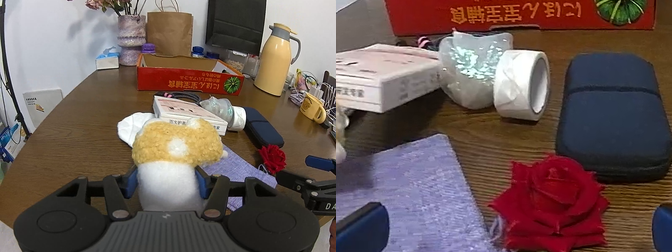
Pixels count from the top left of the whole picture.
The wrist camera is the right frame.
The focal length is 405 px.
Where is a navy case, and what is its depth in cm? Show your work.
Position in the image: (613, 115)
Opposite edges: (559, 117), (667, 117)
Apparent size = 667 - 559 = 108 px
True size ~ 7.1 cm
Depth = focal length * true size / apparent size = 405 * 7.1 / 108 = 26.6 cm
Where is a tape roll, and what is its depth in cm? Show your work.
Position in the image: (523, 84)
Opposite edges: (518, 120), (524, 49)
Apparent size = sqrt((524 - 518)**2 + (120 - 49)**2) = 71 px
True size ~ 5.1 cm
Depth = focal length * true size / apparent size = 405 * 5.1 / 71 = 29.1 cm
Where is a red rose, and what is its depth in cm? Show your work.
Position in the image: (549, 203)
Opposite edges: (504, 224), (603, 186)
Apparent size = sqrt((603 - 504)**2 + (224 - 186)**2) = 106 px
True size ~ 5.2 cm
Depth = focal length * true size / apparent size = 405 * 5.2 / 106 = 19.9 cm
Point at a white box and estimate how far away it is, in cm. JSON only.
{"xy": [357, 72], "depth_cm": 23.9}
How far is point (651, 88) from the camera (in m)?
0.281
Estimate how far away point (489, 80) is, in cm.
29.6
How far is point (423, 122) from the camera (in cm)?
31.9
